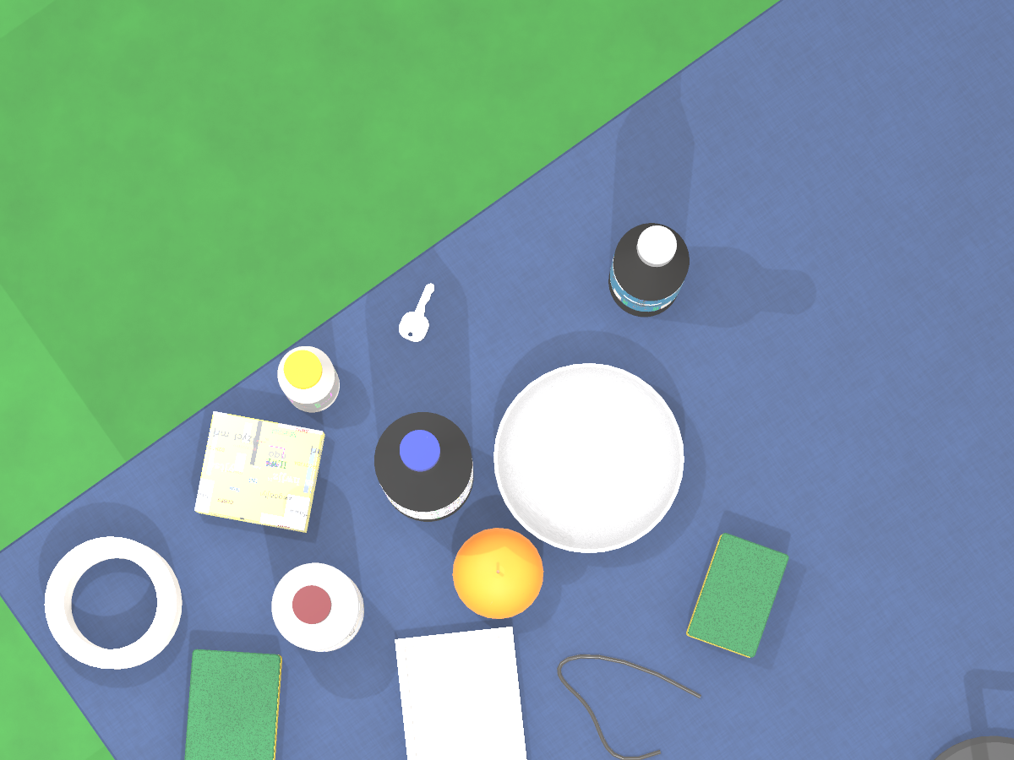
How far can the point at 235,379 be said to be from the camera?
370.5 cm

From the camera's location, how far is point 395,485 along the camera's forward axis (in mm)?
2629

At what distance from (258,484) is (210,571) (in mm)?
91

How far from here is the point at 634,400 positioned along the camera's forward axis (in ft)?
9.266

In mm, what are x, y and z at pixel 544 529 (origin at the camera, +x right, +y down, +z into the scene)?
(31, 123, 2808)

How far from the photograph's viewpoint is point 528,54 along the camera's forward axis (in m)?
3.739

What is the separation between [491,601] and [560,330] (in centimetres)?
24.2

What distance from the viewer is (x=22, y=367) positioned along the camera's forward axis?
370.6 centimetres

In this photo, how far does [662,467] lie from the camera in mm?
2820

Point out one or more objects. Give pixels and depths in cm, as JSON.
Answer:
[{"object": "box", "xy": [259, 471], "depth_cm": 279.6}, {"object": "bowl", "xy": [588, 458], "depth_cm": 283.4}]

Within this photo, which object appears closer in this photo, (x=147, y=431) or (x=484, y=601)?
(x=484, y=601)

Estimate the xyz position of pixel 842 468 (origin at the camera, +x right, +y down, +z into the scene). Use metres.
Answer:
(0.279, 0.073, 2.838)

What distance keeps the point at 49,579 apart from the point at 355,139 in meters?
1.062

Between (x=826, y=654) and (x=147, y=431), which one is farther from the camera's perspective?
(x=147, y=431)

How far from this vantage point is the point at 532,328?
9.344 ft

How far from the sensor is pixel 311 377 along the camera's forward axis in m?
2.700

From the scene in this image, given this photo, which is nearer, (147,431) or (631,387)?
(631,387)

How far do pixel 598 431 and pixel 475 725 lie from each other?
263 millimetres
